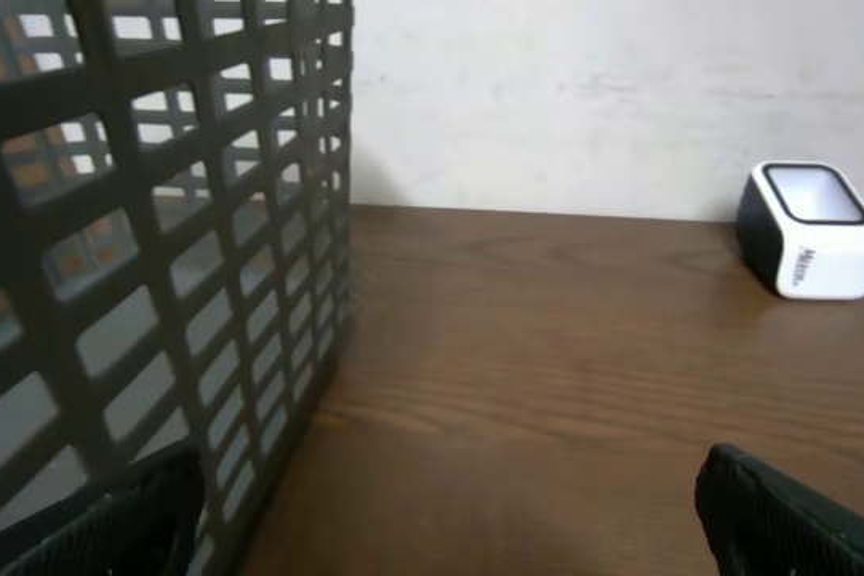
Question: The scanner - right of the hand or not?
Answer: yes

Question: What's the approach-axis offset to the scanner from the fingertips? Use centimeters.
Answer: 33

